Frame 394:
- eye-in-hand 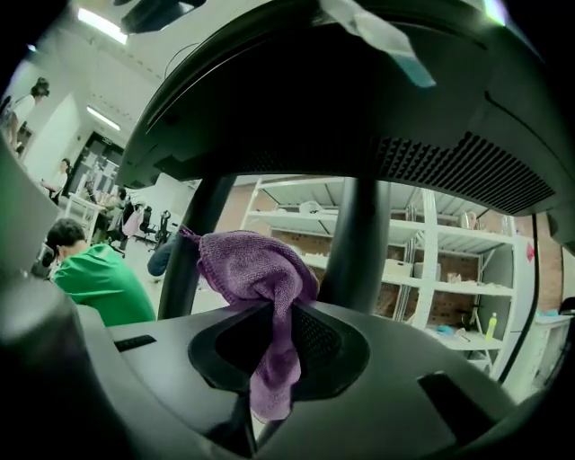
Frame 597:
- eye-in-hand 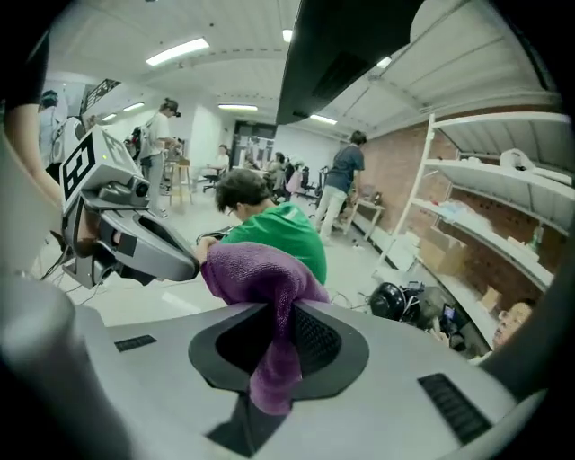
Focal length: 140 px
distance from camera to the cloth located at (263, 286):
10 cm.
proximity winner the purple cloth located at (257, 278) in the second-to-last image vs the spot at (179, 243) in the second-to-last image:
The purple cloth located at (257, 278) in the second-to-last image.
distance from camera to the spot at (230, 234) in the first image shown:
11 cm.
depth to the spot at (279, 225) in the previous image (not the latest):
198 cm.
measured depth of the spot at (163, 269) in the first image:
143 cm.
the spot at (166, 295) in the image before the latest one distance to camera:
14 cm.
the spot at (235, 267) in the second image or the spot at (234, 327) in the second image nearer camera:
The spot at (234, 327) in the second image.
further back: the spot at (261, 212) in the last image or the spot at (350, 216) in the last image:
The spot at (350, 216) in the last image.
